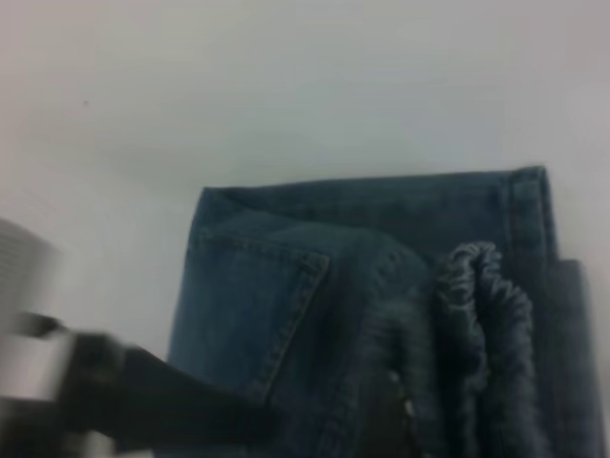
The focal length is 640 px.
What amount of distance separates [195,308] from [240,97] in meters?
0.166

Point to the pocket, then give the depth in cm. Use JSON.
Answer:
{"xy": [245, 310], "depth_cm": 39.8}

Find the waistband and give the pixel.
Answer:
[481,339]

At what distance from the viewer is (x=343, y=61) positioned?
44.6 cm

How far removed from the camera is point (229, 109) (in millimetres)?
486

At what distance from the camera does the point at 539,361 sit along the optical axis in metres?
0.328

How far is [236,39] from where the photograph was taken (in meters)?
0.501

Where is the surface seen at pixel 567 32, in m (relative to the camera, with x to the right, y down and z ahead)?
(0.149, -0.112, 0.373)

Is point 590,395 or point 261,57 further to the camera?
point 261,57

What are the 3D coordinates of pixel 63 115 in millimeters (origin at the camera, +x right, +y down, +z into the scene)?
(-219, -103, 579)

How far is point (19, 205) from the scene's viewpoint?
582mm

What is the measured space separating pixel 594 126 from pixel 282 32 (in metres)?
0.232

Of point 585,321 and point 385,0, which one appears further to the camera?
point 385,0

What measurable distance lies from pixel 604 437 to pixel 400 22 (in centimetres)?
27.7

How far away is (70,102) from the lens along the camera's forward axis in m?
0.579

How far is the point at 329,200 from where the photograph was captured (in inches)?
16.37

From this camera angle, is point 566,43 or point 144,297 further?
point 144,297

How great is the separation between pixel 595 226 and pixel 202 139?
0.284 meters

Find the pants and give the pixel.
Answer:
[307,330]

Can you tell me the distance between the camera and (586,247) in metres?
0.342
